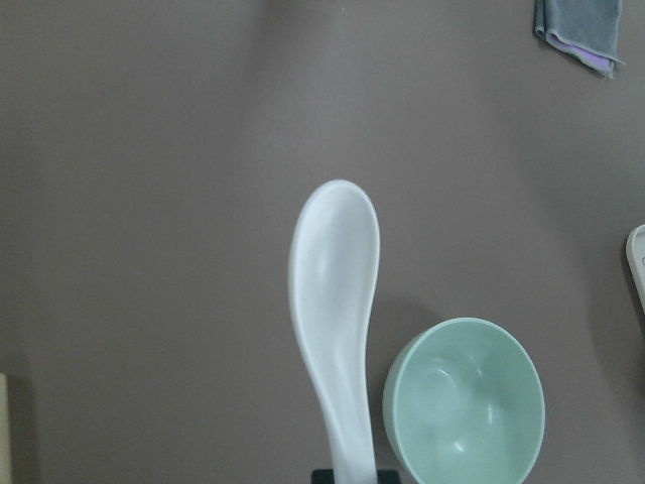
**For the surface at (502,78) and the surface at (346,169), how much farther from the camera is the first?
(A) 0.158 m (B) 0.097 m**
(B)

**For the surface at (296,37) and the surface at (49,53), how much farther from the camera is the first?
(A) 0.150 m (B) 0.044 m (C) 0.276 m (D) 0.081 m**
(D)

**Could you estimate how far the surface at (239,430) is from the camera?
(A) 0.342 m (B) 0.680 m (C) 1.354 m**
(A)

**Any idea how far the surface at (49,53) is from the surface at (472,409)?
(A) 0.245 m (B) 0.441 m (C) 0.136 m**
(B)

